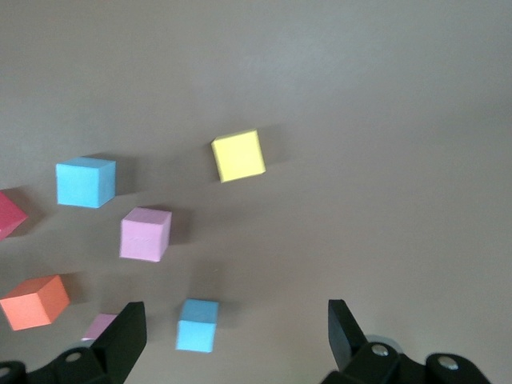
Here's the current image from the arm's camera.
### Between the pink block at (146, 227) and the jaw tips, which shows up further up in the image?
In the image, the pink block at (146, 227) appears further up.

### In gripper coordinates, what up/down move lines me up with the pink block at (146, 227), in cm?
Move the gripper 2.6 cm down.

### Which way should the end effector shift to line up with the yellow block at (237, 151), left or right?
Confirmed: left.

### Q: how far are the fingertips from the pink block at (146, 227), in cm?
I'd put it at 33.7 cm.

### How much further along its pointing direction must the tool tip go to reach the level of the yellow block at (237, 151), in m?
That'd be 0.284 m.

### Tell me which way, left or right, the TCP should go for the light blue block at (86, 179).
Left, judging by the image.

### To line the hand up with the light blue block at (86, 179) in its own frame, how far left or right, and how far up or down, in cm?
It's 23.1 cm left and 4.7 cm up.

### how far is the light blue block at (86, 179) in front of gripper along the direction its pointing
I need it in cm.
Still 28.4 cm.

